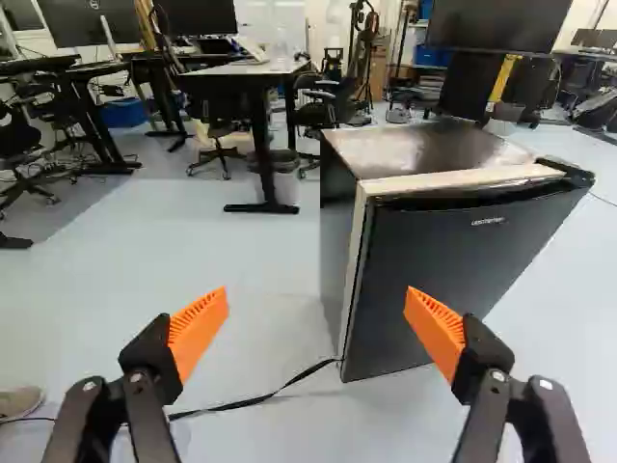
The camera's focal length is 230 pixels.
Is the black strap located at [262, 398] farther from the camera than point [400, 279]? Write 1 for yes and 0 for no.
1
